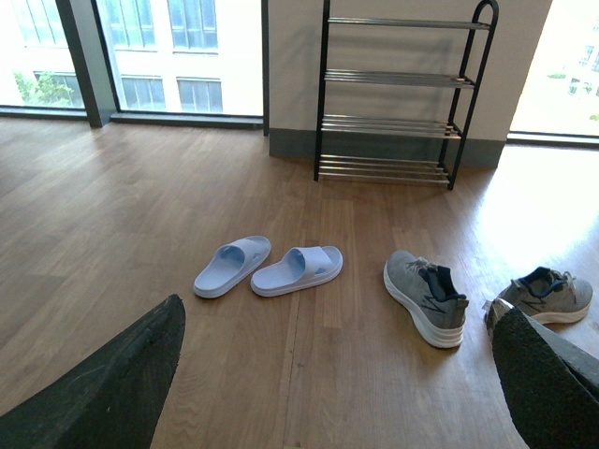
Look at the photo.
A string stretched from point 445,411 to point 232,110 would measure 187 cm.
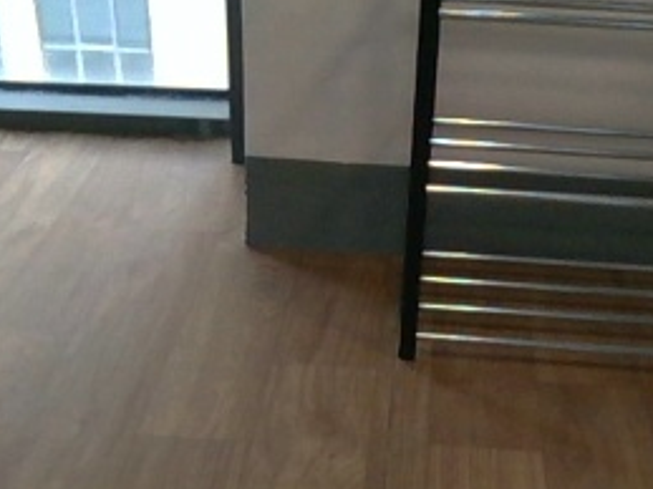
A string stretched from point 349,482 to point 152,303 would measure 36 cm.
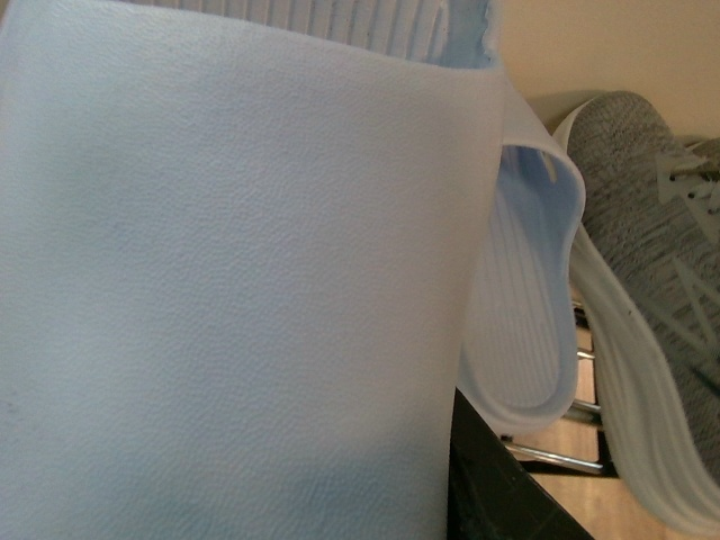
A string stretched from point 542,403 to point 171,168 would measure 20 cm.
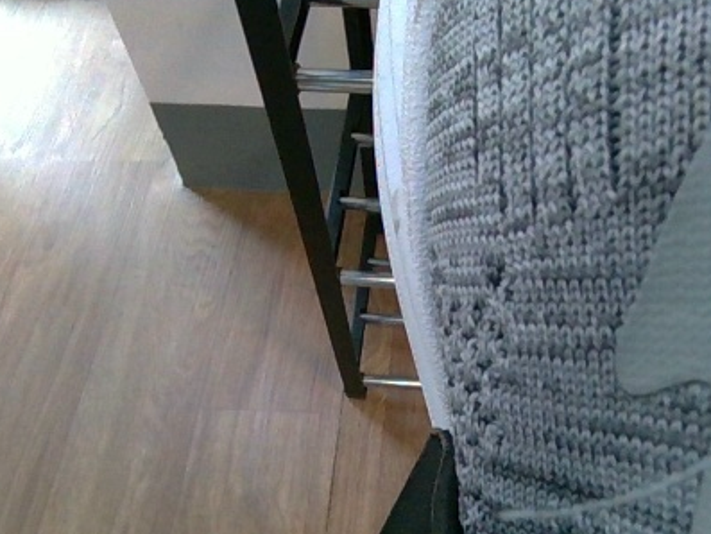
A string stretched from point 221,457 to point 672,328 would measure 58 cm.
